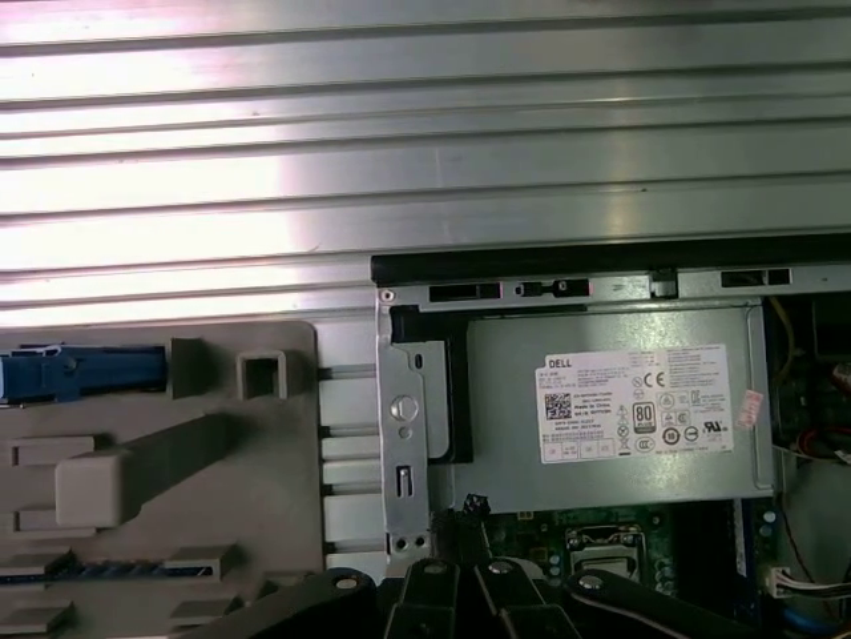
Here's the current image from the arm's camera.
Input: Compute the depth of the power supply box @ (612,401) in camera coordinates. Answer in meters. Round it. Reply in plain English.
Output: The power supply box @ (612,401) lies at roughly 0.21 meters from the camera.
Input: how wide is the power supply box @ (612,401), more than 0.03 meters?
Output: yes
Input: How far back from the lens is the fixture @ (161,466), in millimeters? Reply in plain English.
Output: The distance from the camera to the fixture @ (161,466) is 262 millimeters.
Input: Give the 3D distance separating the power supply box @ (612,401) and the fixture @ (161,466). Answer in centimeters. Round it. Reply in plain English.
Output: A straight line from the power supply box @ (612,401) to the fixture @ (161,466) would be 22 centimeters long.
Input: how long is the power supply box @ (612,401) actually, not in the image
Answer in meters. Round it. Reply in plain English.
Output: The span of the power supply box @ (612,401) along its longest direction is 0.11 meters.
